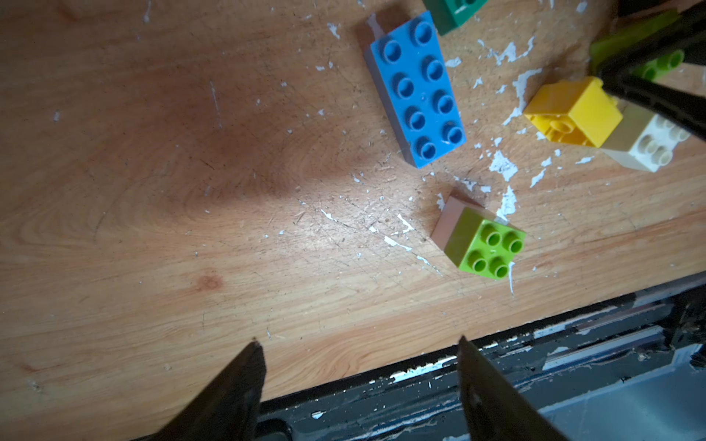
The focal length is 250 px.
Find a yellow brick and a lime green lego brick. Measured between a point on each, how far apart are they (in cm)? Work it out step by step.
Yellow brick: at (572, 111), depth ≈ 13.0 cm
Lime green lego brick: at (484, 245), depth ≈ 14.2 cm
Offset in the image plane ≈ 7.8 cm
Depth offset = 14.2 - 13.0 = 1.2 cm
Distance = √(offset in the image plane² + depth offset²) = √(7.8² + 1.2²) = 7.9 cm
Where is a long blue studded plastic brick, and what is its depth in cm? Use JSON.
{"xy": [405, 58], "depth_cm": 12.1}
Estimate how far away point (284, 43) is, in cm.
12.6
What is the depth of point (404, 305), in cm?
19.8
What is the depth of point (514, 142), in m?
0.165
